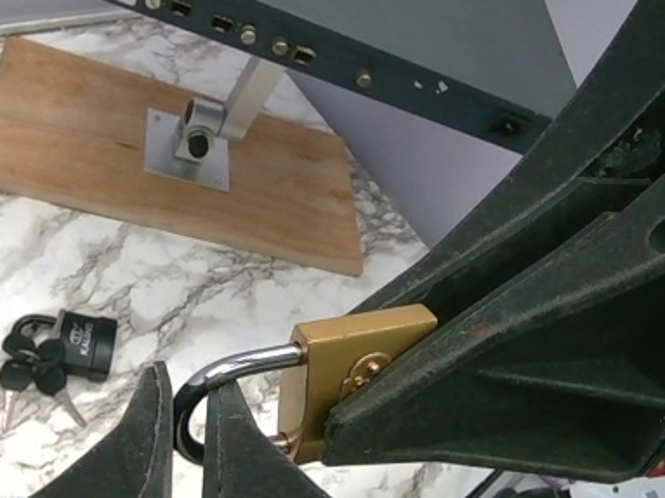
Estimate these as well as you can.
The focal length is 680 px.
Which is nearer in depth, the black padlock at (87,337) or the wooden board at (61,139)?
the black padlock

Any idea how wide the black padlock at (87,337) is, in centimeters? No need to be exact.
approx. 4 centimeters

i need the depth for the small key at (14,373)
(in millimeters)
approx. 571 millimeters

